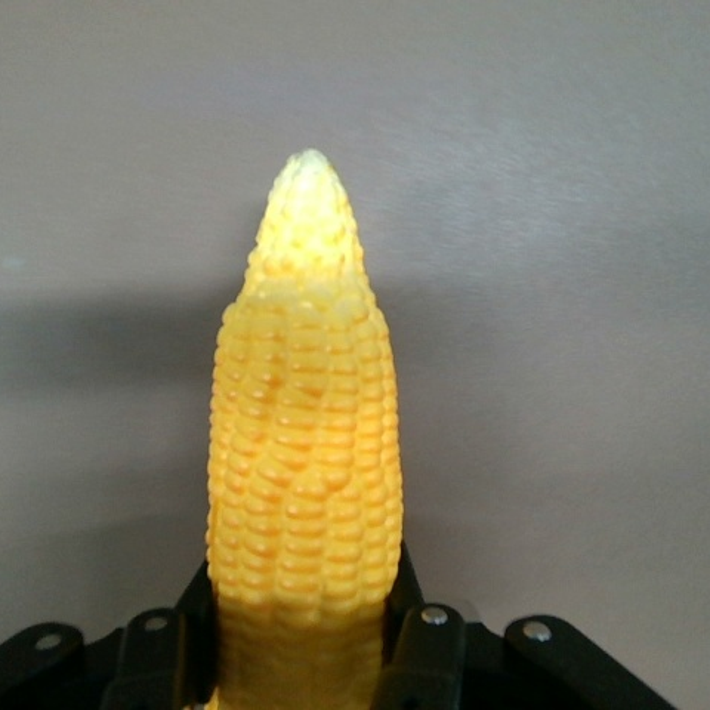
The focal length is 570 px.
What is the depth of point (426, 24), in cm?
15.6
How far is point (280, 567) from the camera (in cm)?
11.9
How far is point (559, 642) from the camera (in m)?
0.104
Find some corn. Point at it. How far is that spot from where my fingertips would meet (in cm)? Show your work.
Where the fingertips would meet: at (310, 565), depth ~ 16.4 cm
Corn: at (306, 506), depth ~ 11.8 cm
Ahead = object depth - fingertip depth = 11.8 - 16.4 = -4.6 cm
Right of the fingertips ~ 0.2 cm
Down from the fingertips ~ -2.9 cm
Total distance = sqrt(ahead**2 + right**2 + down**2) = sqrt((-4.6)**2 + 0.2**2 + (-2.9)**2) = 5.4 cm
